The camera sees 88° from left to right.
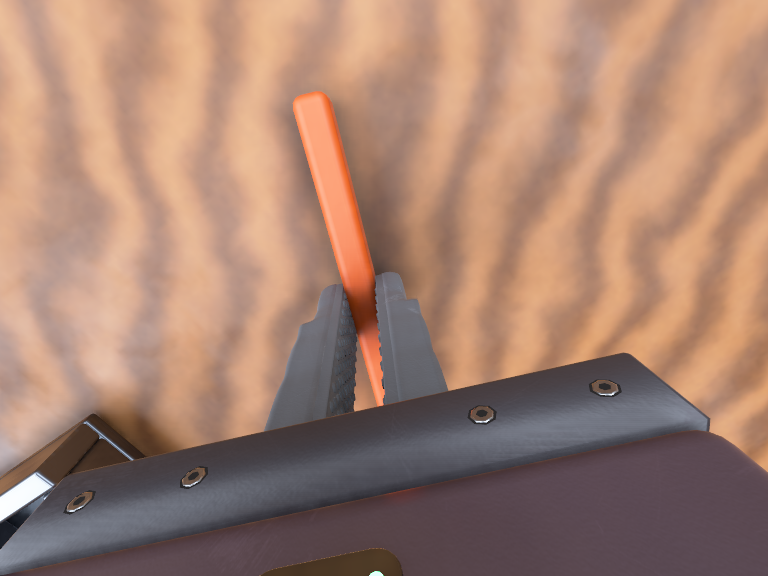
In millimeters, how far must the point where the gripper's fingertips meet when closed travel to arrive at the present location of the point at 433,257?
40

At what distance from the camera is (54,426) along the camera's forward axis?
0.713 feet

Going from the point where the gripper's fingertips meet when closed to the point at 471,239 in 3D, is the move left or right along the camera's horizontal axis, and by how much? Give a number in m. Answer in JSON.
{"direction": "right", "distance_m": 0.051}

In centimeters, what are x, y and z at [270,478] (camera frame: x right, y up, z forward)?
(-1.8, -3.1, 6.4)

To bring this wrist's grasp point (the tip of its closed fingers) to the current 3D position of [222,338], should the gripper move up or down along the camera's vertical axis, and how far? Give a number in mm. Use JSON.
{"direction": "down", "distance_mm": 19}

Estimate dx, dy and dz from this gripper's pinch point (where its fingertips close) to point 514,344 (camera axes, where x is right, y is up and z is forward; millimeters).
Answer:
(78, -24, 27)

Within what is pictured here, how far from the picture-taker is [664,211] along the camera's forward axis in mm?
190

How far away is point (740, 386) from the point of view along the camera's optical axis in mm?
229

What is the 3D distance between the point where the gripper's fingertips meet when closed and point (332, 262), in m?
0.026

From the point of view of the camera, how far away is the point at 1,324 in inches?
7.68

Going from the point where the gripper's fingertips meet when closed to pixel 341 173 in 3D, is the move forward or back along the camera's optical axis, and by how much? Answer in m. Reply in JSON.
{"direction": "back", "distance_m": 0.031}

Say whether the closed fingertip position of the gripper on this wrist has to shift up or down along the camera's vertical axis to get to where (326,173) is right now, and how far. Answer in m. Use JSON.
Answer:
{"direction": "up", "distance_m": 0.051}

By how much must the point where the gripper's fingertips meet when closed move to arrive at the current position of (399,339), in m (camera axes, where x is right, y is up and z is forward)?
(0.013, -0.009, -0.067)

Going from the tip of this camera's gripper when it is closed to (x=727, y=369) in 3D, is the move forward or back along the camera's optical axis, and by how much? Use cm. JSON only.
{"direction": "forward", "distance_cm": 3.9}

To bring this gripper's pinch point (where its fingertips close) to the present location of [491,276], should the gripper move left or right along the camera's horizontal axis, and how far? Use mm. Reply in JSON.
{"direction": "right", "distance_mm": 62}

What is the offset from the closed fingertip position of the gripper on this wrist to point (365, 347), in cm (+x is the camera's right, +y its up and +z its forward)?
(0.0, -2.1, -0.3)

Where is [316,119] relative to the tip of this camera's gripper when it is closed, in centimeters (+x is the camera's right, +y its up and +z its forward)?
(-1.6, 6.9, -3.8)

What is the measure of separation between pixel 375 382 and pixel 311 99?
0.124 m
